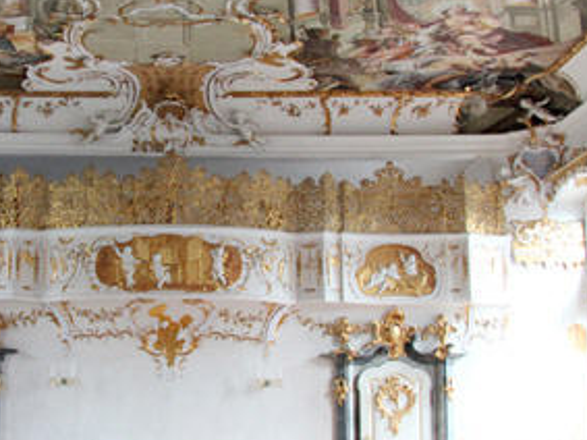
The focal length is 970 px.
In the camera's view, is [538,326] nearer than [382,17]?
No

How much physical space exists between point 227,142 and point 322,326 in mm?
3689

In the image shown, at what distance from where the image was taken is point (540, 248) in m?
17.8

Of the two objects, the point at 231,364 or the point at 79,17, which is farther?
the point at 231,364

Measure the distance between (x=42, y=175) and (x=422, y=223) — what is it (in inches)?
256

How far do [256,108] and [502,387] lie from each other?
660 cm

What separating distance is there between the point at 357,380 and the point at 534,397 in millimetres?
3169

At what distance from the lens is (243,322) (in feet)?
55.2

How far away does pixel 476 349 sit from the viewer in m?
17.6

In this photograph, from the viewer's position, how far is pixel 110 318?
54.4 ft

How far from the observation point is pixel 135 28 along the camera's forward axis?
14401mm

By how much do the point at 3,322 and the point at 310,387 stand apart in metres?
5.55

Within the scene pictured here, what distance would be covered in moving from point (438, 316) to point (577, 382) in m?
2.81

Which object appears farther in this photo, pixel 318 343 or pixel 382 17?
pixel 318 343

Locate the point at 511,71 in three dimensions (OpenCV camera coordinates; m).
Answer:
(3.49, -2.40, 16.25)

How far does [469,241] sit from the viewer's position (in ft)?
54.6

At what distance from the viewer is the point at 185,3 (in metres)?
13.6

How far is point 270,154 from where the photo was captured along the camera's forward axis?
17775mm

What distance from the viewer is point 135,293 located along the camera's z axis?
15.5 m

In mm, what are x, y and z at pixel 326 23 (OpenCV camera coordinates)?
(467, -2844, 14217)

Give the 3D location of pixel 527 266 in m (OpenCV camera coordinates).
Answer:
(4.13, 0.83, 17.86)
